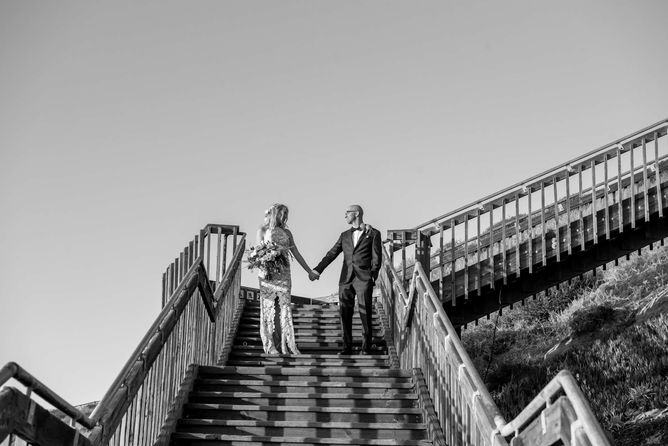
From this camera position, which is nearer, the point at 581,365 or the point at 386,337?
the point at 386,337

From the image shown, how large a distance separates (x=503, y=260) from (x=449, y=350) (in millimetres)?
6012

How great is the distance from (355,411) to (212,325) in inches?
98.2

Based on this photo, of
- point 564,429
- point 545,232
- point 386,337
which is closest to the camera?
point 564,429

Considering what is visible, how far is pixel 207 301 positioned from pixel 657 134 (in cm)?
831

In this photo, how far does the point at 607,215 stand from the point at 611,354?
8.91 ft

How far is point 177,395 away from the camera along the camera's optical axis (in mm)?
6465

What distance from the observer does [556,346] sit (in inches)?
607

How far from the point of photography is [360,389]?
23.0 ft

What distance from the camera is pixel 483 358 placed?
17.2m

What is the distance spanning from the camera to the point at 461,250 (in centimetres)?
1483

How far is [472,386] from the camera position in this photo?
4930 millimetres

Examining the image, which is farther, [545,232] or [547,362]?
[547,362]

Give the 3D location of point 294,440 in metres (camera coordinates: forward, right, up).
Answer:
(5.90, -0.33, -1.79)

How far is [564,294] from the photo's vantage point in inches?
752

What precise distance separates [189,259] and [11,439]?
7561 mm

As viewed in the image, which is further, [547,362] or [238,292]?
[547,362]

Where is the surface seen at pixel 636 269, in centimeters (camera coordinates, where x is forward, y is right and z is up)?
(1803, 764, -116)

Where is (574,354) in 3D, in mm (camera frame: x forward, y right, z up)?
(13422, 4516, -2469)

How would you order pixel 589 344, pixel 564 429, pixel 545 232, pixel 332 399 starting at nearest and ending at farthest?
pixel 564 429, pixel 332 399, pixel 545 232, pixel 589 344

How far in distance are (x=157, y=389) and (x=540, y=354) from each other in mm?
11772

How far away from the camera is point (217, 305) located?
856 centimetres

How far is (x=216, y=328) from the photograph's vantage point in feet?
28.1
